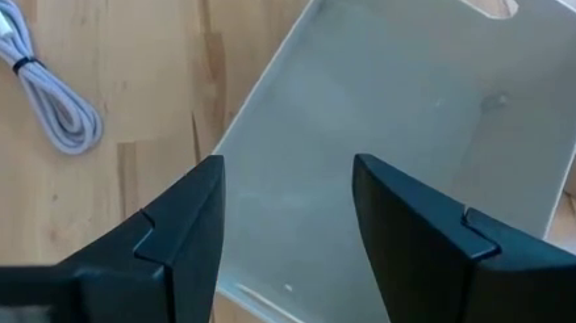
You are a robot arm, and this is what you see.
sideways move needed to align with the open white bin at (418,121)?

Estimate: 0.088 m to the right.

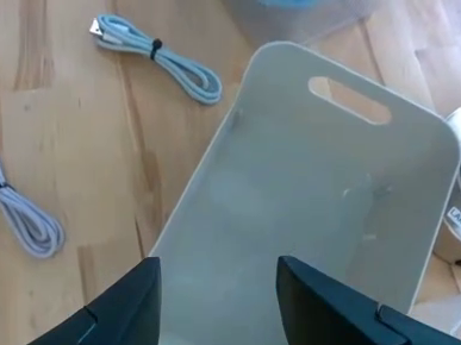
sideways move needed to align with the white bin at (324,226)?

Estimate: 0.088 m to the right.

